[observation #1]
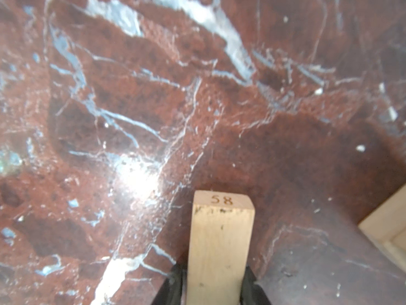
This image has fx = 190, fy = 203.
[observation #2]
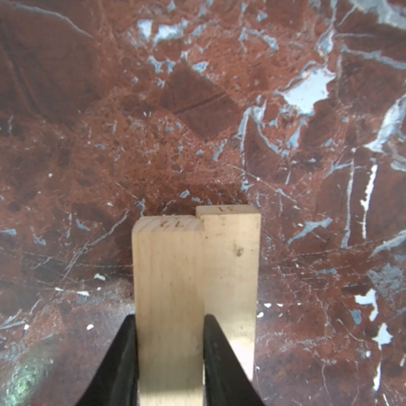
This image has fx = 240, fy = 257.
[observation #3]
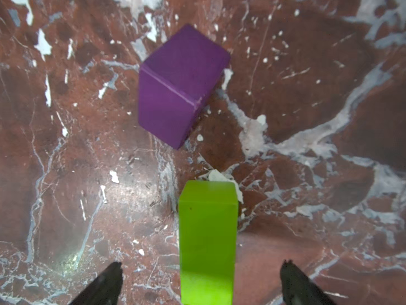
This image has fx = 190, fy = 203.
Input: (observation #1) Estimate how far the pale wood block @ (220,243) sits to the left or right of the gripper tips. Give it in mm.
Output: 6 right
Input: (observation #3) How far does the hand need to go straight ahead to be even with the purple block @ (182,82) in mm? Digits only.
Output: 26
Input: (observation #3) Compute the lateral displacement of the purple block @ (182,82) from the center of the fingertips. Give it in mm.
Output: 6 left
